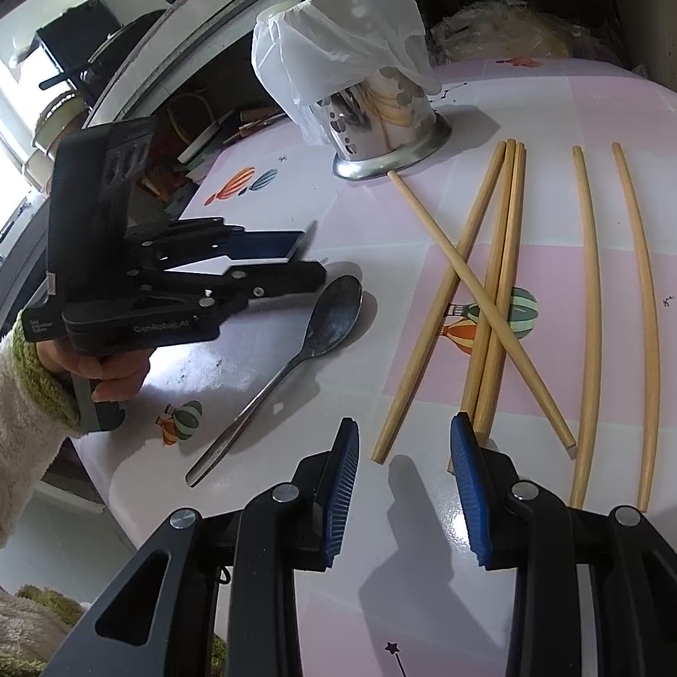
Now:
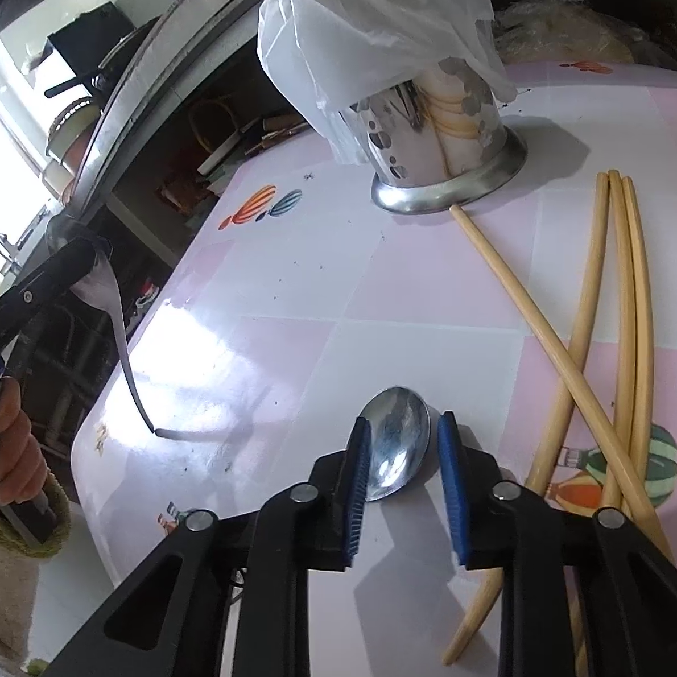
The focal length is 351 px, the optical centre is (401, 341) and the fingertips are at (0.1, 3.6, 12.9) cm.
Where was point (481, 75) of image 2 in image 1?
[410, 78]
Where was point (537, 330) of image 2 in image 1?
[438, 241]
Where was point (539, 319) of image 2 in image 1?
[441, 235]
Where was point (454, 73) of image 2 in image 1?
[391, 77]
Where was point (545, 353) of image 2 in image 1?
[443, 252]
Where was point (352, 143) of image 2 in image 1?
[318, 129]
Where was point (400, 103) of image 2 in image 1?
[353, 99]
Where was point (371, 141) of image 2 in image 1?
[332, 127]
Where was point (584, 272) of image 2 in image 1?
[473, 204]
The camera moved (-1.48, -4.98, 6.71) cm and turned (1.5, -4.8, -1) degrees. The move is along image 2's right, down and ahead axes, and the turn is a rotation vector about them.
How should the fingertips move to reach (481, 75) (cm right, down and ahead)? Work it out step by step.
Same point in image 1: (410, 78)
Lens distortion: too large to triangulate
Depth by eye ≈ 14.0 cm
Right of the camera ≈ 4.2 cm
Down from the camera ≈ -13.9 cm
From the fingertips = (right, down, depth) - fingertips = (4.2, -13.9, 14.0) - (0.1, 3.6, 12.9) = (4.1, -17.5, 1.1) cm
Would the fingertips close on that exact spot? no
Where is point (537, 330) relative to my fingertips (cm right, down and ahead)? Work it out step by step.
Same point in image 1: (438, 241)
Lens distortion: too large to triangulate
Depth by eye ≈ 12.8 cm
Right of the camera ≈ 5.2 cm
Down from the camera ≈ -0.4 cm
From the fingertips = (right, down, depth) - fingertips = (5.2, -0.4, 12.8) - (0.1, 3.6, 12.9) = (5.1, -4.0, -0.1) cm
Would the fingertips close on that exact spot? no
